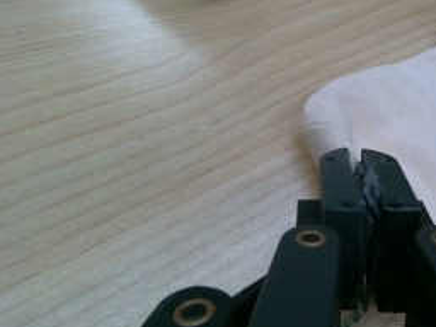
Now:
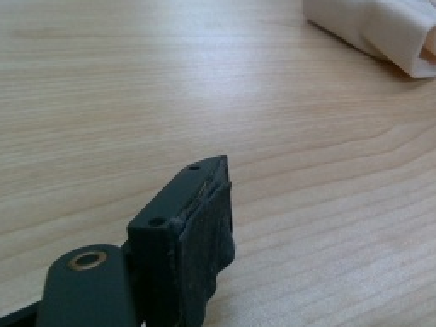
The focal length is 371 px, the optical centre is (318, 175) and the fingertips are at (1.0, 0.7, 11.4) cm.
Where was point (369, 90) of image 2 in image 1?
[164, 6]
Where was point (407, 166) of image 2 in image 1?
[200, 97]
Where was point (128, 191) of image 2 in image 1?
out of view
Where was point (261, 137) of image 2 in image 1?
out of view
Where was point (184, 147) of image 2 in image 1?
out of view
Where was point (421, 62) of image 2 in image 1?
out of view
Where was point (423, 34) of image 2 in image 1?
out of view
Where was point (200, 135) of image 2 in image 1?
out of view
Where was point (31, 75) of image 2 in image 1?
out of view
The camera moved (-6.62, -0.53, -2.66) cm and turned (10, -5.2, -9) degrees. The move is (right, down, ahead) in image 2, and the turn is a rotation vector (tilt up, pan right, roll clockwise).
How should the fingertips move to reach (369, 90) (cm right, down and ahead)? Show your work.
Same point in image 1: (164, 6)
Lens distortion: small
Without the rotation = (164, 6) rotated by (-10, 5.2, 9) degrees = (231, 65)
Shift in x = 231 - 369 = -138 px
Pixels from centre = 231 - 318 = -87 px
Depth = (focal length * move right - pixels from centre * move ahead) / shift = (371 * (-6.62) - (-87) * (-2.66)) / (-138) = (-2456.02 - 231.42) / (-138) = -2687.44 / (-138) = 19.5 cm
Right of the camera = (x - centre x) * depth / focal length = (369 - 318) * 19.5 / 371 = 2.7 cm
Down from the camera = (y - centre y) * depth / focal length = (90 - 175) * 19.5 / 371 = -4.5 cm
Offset = (right, down, depth) - fingertips = (2.7, -4.5, 19.5) - (1.0, 0.7, 11.4) = (1.7, -5.2, 8.1) cm
Between the fingers? no
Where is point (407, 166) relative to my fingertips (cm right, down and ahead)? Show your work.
Same point in image 1: (200, 97)
Lens distortion: small
Without the rotation = (200, 97) rotated by (-10, 5.2, 9) degrees = (246, 150)
Shift in x = 246 - 407 = -161 px
Pixels from centre = 246 - 318 = -72 px
Depth = (focal length * move right - pixels from centre * move ahead) / shift = (371 * (-6.62) - (-72) * (-2.66)) / (-161) = (-2456.02 - 191.52) / (-161) = -2647.54 / (-161) = 16.4 cm
Right of the camera = (x - centre x) * depth / focal length = (407 - 318) * 16.4 / 371 = 3.9 cm
Down from the camera = (y - centre y) * depth / focal length = (166 - 175) * 16.4 / 371 = -0.4 cm
Offset = (right, down, depth) - fingertips = (3.9, -0.4, 16.4) - (1.0, 0.7, 11.4) = (2.9, -1.1, 5.0) cm
Between the fingers? no
